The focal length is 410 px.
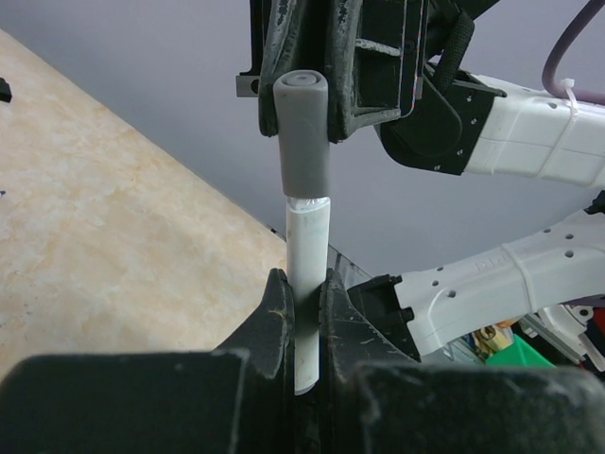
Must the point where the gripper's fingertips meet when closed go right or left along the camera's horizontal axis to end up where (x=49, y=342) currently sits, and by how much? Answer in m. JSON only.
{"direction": "left", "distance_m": 0.197}

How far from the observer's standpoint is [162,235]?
0.48 meters

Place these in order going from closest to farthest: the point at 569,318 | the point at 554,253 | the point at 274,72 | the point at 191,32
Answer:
the point at 274,72
the point at 554,253
the point at 191,32
the point at 569,318

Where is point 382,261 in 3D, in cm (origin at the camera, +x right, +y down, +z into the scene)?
(14.4, 6.2, 73.6)

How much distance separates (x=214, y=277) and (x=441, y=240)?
408 millimetres

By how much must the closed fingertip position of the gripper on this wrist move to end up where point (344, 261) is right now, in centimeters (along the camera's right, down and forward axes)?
(7.3, 4.2, 58.1)

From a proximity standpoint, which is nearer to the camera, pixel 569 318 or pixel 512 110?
pixel 512 110

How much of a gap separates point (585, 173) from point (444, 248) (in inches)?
16.92

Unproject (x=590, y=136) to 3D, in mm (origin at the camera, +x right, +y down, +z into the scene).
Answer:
(195, -61, 271)

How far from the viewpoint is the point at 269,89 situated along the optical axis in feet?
0.31

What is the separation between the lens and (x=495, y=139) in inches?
10.52

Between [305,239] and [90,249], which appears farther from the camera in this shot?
[90,249]

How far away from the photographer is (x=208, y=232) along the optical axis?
542 millimetres

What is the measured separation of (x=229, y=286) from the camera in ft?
1.61

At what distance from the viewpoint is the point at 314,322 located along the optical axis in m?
0.10

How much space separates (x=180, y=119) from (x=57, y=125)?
0.676ft

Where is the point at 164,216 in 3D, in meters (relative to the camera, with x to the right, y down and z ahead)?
(-0.170, -0.013, 0.508)

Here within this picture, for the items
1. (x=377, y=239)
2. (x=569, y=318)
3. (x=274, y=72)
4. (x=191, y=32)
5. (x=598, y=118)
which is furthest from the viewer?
(x=569, y=318)

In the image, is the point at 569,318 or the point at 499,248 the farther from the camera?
the point at 569,318

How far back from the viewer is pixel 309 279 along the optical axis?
0.12 metres

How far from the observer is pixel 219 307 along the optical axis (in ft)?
1.50

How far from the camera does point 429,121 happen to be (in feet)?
0.79

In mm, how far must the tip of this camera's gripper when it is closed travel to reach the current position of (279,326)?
58

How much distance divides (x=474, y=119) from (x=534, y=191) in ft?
1.52

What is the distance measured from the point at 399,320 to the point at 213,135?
45.6 centimetres

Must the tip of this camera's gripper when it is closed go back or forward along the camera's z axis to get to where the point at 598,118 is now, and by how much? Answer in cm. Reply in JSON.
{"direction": "forward", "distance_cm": 11.8}

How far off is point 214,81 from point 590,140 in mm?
522
